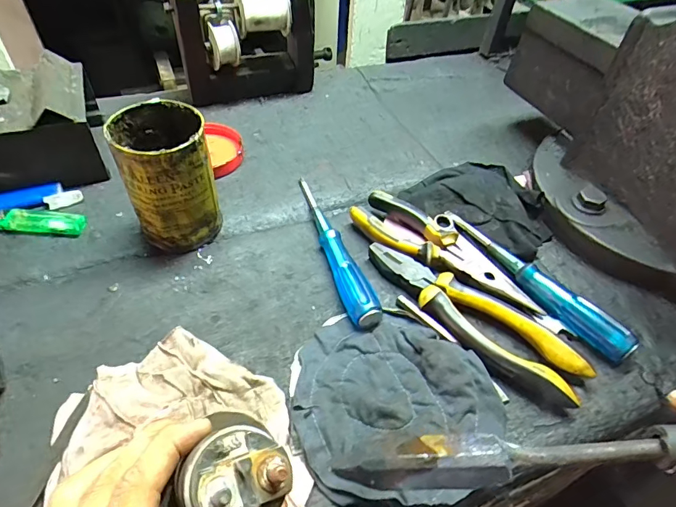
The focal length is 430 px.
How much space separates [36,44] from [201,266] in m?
0.791

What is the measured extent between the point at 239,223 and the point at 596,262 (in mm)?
354

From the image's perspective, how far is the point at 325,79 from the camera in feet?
2.096

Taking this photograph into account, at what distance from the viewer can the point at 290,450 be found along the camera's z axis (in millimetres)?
296

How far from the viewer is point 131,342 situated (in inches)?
13.74

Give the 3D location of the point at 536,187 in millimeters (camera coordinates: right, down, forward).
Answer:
(213, -70, 460)

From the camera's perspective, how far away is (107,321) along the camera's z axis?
0.360m

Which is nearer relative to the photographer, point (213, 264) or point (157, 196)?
point (157, 196)

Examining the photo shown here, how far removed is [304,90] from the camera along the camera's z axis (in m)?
0.616

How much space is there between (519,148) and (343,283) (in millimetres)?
335

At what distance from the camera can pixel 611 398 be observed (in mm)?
332

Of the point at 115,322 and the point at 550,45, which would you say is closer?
the point at 115,322

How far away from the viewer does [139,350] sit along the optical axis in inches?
13.53

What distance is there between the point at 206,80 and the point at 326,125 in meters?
0.163

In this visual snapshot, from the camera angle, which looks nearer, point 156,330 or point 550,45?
point 156,330

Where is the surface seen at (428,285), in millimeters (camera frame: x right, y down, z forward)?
(79, 28, 372)

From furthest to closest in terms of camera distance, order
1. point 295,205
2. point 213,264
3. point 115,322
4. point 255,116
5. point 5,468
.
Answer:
1. point 255,116
2. point 295,205
3. point 213,264
4. point 115,322
5. point 5,468

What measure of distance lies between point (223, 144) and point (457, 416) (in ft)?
1.264

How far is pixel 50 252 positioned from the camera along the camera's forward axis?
39.9 cm

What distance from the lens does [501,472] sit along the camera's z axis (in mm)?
208

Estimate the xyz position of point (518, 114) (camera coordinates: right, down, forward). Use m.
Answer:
(0.255, -0.196, 0.606)

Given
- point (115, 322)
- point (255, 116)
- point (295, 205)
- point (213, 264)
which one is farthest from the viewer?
point (255, 116)

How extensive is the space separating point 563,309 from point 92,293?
40.6 cm
